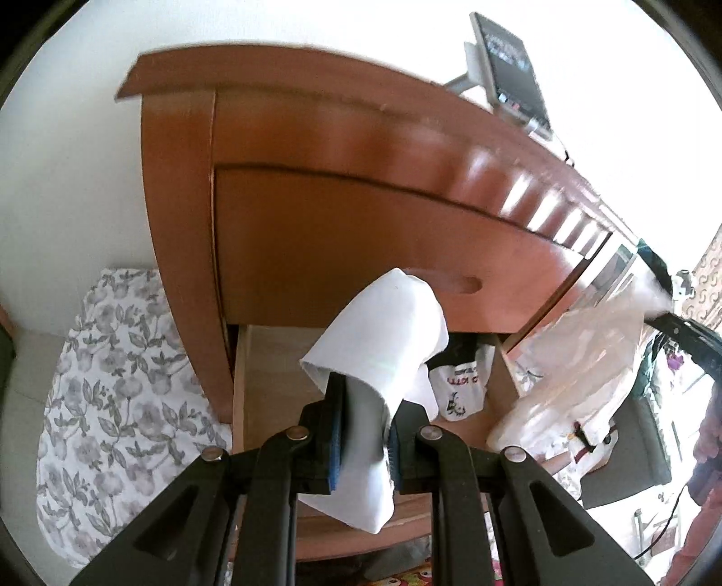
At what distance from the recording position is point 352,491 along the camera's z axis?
84 mm

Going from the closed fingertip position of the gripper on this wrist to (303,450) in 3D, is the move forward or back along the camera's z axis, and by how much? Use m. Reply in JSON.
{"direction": "back", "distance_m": 0.059}

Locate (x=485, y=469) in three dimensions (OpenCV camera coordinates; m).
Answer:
(0.037, 0.047, 0.065)

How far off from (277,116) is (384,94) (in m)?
0.054

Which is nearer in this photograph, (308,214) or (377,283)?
(377,283)

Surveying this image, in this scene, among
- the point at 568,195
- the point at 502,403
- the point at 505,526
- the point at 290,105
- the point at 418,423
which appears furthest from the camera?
the point at 502,403

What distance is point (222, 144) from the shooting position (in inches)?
4.55

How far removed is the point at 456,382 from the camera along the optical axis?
36.2 centimetres

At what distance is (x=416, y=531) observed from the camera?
162 millimetres

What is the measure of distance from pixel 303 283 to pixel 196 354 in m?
0.144

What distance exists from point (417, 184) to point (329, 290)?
0.111 metres

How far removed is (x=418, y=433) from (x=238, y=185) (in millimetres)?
157

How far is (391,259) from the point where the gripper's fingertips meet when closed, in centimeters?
11.2

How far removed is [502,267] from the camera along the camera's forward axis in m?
0.238

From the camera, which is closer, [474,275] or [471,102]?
[471,102]

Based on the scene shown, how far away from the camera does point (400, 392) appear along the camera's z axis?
9.8 centimetres

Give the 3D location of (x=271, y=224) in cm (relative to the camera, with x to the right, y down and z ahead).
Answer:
(-5.8, -5.6, 16.9)

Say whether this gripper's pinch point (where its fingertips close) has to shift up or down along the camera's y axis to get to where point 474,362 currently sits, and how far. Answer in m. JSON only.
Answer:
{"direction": "down", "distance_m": 0.041}

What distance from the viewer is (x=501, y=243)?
0.214 metres

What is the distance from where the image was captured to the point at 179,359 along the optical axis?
449mm

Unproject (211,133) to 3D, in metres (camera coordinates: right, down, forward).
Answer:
(-0.077, -0.092, 0.107)

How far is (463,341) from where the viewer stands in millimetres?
398

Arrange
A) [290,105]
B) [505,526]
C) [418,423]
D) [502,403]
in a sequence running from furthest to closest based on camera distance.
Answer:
[502,403] → [290,105] → [418,423] → [505,526]

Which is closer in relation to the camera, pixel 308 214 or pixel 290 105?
pixel 290 105

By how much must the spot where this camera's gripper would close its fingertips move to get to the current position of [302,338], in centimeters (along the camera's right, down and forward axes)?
(-7.7, 0.4, 23.6)

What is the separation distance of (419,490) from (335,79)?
6.11 inches

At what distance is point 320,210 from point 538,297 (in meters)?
0.279
